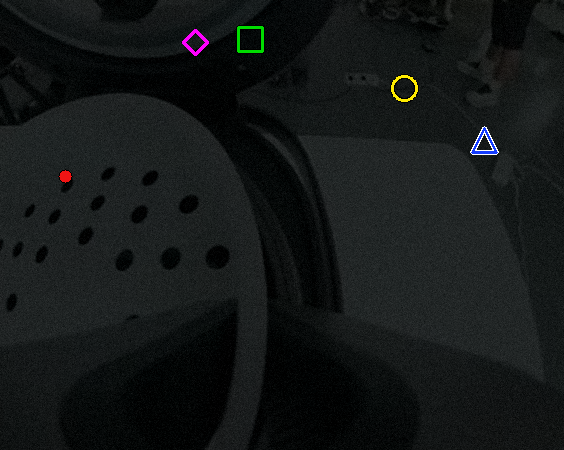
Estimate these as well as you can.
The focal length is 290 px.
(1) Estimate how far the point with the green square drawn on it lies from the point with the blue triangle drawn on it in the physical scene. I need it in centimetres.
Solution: 183.5 cm
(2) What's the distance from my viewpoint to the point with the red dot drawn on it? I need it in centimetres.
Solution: 13.3 cm
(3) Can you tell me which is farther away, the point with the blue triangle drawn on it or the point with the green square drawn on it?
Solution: the point with the blue triangle drawn on it
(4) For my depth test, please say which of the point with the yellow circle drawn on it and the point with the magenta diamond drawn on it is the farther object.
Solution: the point with the yellow circle drawn on it
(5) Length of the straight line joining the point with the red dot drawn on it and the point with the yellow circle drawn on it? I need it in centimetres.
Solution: 197.1 cm
